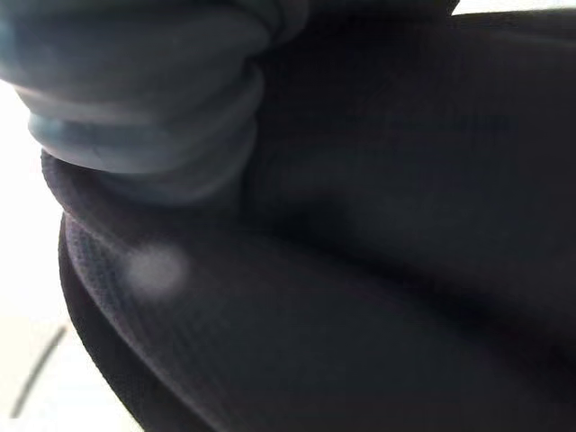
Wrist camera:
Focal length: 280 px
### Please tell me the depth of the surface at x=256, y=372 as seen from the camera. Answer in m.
0.04 meters.

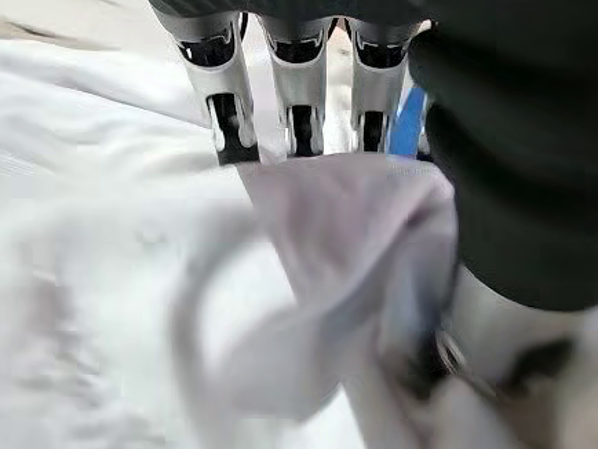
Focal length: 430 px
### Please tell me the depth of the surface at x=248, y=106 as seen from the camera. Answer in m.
0.14 meters.

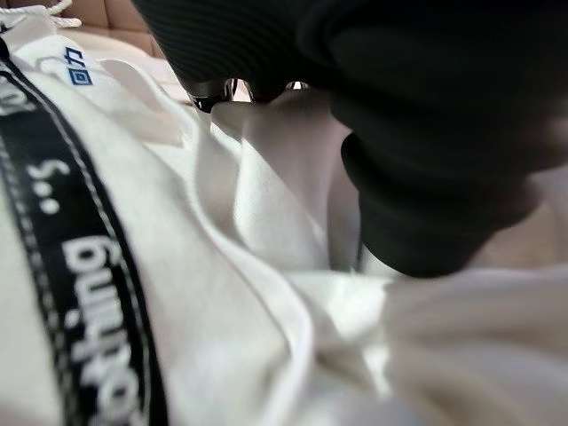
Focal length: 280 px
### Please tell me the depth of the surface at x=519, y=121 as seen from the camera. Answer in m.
0.05 meters.

